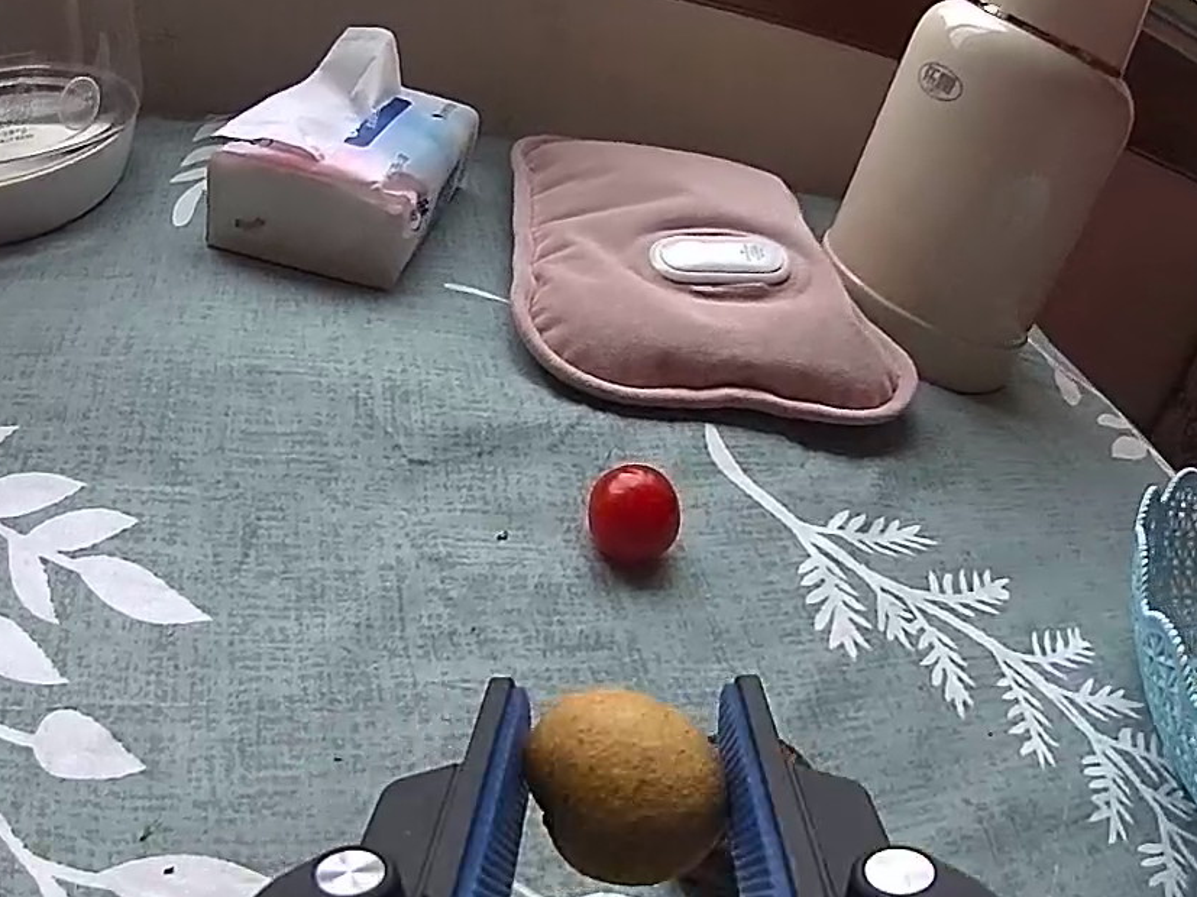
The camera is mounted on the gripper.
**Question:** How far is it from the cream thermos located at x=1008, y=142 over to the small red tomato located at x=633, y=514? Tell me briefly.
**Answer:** Looks like 26.2 cm.

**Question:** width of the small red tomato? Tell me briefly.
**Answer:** Around 2.8 cm across.

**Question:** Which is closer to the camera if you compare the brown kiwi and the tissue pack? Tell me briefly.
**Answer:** The brown kiwi sits closer.

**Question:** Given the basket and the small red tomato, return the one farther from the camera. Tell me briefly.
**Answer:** The basket is farther.

